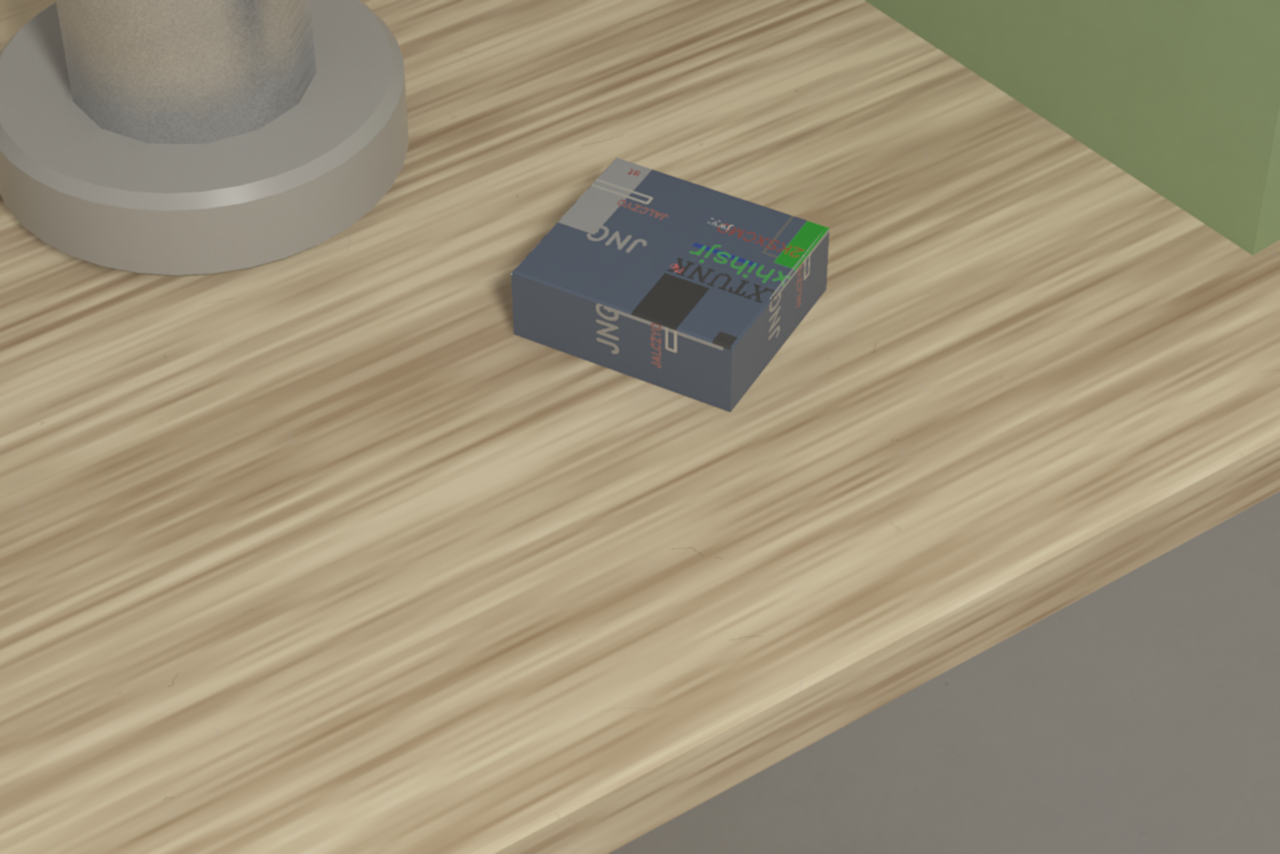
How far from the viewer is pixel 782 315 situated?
3.030ft

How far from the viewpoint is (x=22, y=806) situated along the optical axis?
2.603 ft

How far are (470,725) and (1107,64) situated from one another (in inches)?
13.35

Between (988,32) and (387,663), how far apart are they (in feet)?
1.141

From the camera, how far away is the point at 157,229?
0.944m

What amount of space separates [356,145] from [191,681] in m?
0.216

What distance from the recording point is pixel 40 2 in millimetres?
1081

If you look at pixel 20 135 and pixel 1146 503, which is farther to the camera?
pixel 20 135

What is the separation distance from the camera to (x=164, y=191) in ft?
3.081

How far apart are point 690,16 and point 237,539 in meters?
0.309

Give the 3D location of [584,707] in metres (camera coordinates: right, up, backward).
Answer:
(-0.016, -0.080, -0.820)

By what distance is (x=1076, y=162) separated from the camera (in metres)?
1.006

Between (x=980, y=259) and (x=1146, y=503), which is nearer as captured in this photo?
(x=1146, y=503)

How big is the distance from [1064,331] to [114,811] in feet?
1.137

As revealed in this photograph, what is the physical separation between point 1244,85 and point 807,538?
0.705ft

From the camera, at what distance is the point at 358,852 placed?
781 millimetres

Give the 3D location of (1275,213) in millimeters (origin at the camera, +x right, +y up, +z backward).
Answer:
(212, 71, -962)

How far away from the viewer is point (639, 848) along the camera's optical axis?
1.799 metres

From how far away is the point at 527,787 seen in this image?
0.798 meters

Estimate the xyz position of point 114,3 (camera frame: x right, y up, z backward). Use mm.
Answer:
(-168, 135, -923)
